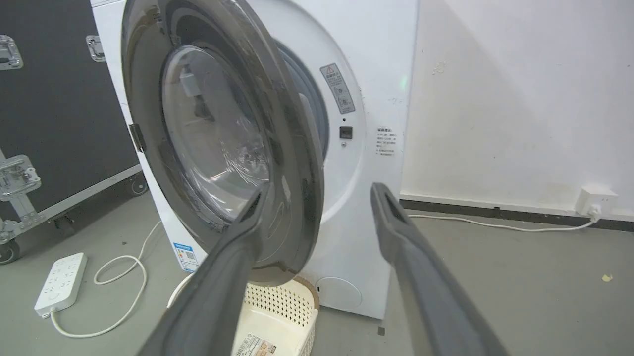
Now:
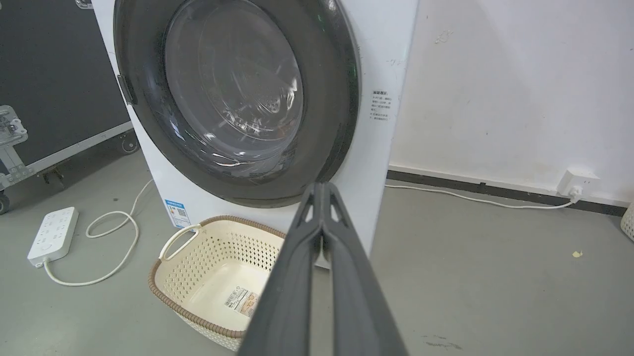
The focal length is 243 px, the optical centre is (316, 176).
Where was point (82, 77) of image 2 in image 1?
[96, 124]
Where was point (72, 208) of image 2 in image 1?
[81, 254]
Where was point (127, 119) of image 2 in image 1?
[136, 162]
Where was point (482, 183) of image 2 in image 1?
[496, 207]
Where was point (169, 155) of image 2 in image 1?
[178, 199]
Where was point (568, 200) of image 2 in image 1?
[588, 219]
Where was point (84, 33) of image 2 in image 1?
[99, 84]
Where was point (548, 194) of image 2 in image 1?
[566, 214]
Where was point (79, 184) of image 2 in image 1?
[89, 228]
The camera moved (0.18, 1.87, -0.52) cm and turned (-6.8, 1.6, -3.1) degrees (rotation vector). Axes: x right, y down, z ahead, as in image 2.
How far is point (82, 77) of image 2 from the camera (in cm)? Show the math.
Match in image 1: (96, 124)
Lens distortion: too large to triangulate
Estimated depth ≈ 94.9 cm
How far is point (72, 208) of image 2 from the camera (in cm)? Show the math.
Match in image 1: (81, 254)
Lens distortion: too large to triangulate
Estimated depth ≈ 85.1 cm
